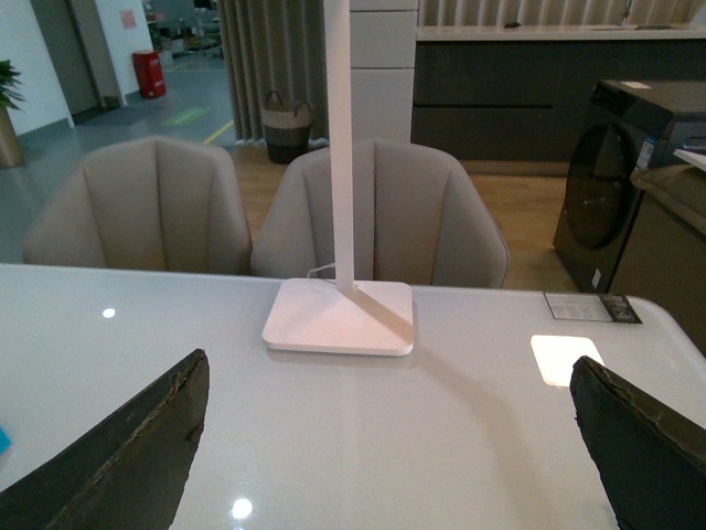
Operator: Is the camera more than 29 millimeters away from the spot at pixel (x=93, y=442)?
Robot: yes
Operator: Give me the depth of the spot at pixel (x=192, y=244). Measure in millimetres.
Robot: 985
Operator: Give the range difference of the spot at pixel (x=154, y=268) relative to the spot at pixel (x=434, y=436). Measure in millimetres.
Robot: 492
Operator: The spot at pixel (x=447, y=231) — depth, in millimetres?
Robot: 908
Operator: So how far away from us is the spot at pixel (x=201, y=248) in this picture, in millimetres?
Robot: 984
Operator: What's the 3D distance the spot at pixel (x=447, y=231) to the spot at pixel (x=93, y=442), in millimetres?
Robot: 877
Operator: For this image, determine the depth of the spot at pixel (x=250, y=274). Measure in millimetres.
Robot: 928
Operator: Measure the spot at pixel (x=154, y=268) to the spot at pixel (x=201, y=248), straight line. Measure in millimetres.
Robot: 127
